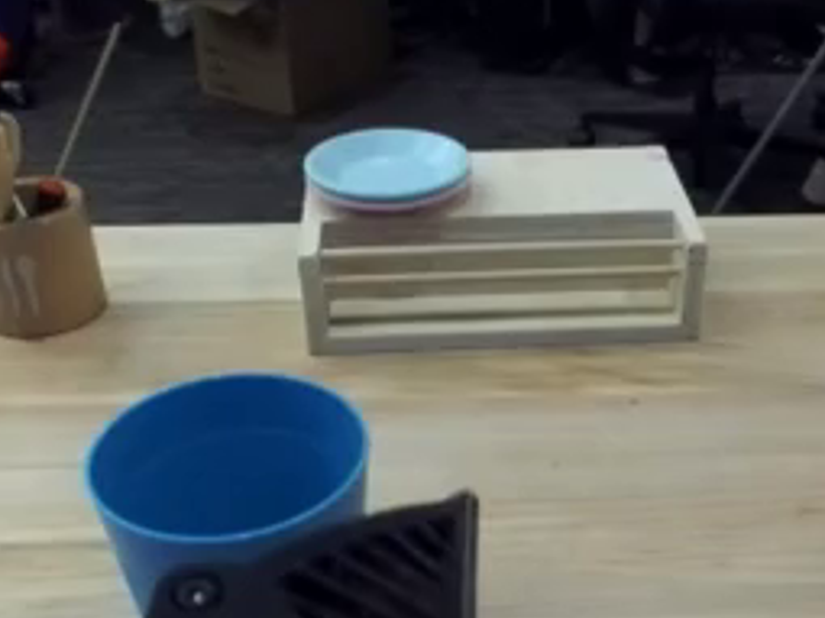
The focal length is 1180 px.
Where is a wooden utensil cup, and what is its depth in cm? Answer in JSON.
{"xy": [33, 266], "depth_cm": 55.1}
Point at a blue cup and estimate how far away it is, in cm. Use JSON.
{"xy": [228, 461], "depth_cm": 36.0}
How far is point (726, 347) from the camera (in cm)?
55.4
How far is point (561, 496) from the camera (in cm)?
46.6
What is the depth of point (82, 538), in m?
0.45
